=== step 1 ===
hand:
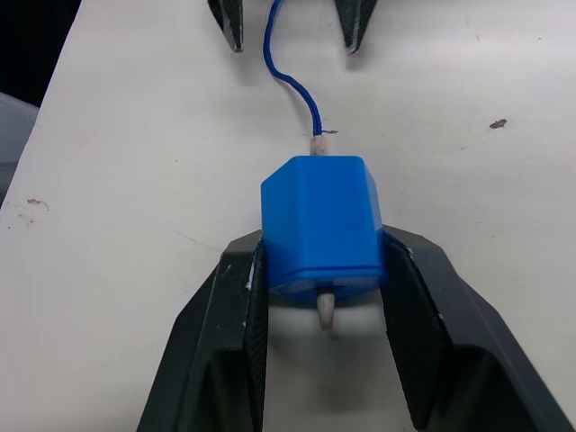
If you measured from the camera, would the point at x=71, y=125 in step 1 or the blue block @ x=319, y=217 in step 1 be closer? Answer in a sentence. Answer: The blue block @ x=319, y=217 in step 1 is in front.
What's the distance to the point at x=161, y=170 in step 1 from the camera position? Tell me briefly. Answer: Roughly 4.5 in.
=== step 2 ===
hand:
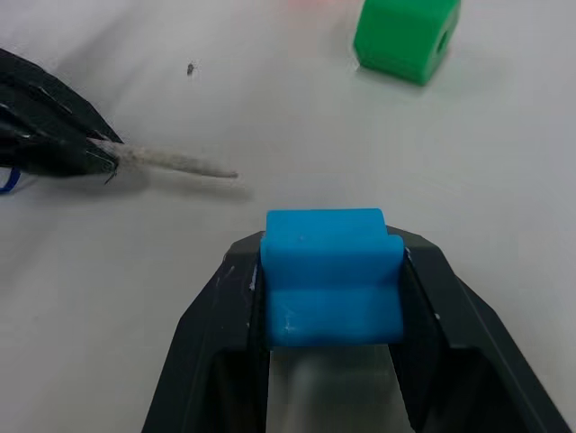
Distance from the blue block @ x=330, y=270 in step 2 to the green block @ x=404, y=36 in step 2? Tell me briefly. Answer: About 3.9 in.
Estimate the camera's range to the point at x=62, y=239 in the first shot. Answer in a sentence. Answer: The point at x=62, y=239 in the first shot sits about 4.1 in away.
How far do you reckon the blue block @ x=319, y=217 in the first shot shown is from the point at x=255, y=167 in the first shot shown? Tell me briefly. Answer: Best guess: 1.7 in.
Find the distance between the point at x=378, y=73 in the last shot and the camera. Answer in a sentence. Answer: That's 6.2 in.
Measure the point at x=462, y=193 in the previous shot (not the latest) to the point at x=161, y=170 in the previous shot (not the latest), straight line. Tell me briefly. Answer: Somewhere around 3.9 in.
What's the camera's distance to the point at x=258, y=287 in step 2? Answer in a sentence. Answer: I'd estimate 2.7 in.
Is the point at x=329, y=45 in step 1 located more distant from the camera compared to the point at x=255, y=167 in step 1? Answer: yes
